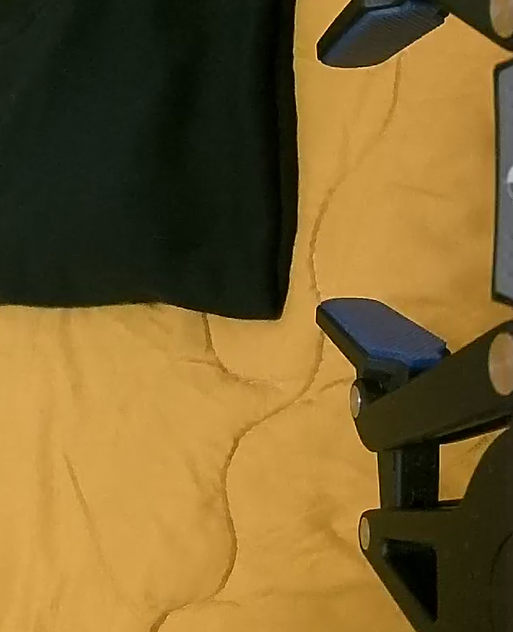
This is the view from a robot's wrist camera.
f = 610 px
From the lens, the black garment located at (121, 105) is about 32.3 cm away.
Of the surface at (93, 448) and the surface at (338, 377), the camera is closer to the surface at (338, 377).
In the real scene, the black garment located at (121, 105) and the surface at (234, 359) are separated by 15.7 cm, point to point.
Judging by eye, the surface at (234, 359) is 29.8 cm from the camera.
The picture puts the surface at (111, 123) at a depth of 32.7 cm.
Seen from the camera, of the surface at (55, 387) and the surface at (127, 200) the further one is the surface at (55, 387).
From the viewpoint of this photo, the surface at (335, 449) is 26.2 cm away.
